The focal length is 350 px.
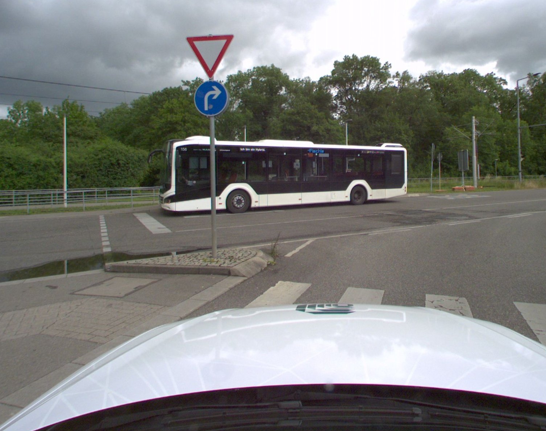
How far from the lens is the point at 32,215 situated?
16.6 meters

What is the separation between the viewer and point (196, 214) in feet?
48.0

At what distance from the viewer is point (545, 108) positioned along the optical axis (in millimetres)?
68748

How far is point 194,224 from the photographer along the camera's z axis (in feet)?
37.9

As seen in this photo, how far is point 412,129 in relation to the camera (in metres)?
61.1

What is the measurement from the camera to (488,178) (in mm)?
45636

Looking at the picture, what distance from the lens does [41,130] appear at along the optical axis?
160 feet

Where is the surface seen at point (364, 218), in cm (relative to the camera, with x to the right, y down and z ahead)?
(319, 9, 1176)

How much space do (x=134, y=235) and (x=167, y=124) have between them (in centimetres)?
5276

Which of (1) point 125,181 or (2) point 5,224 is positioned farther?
(1) point 125,181

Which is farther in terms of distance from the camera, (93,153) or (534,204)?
(93,153)

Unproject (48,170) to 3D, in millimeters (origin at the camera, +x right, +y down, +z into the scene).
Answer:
(-17356, -3718, 30214)

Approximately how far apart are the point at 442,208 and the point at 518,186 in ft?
66.5

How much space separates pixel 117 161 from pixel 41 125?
68.4 feet

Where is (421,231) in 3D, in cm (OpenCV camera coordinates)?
(395, 42, 892)

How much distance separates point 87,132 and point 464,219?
165ft

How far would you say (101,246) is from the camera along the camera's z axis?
843 cm

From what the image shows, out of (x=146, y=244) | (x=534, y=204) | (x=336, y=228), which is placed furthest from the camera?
(x=534, y=204)

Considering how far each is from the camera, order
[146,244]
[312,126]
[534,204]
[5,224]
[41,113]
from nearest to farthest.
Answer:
1. [146,244]
2. [5,224]
3. [534,204]
4. [312,126]
5. [41,113]

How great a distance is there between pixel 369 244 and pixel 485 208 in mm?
9327

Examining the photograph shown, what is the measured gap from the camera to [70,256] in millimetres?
7632

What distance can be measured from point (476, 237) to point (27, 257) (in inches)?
369

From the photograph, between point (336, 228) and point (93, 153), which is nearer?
point (336, 228)
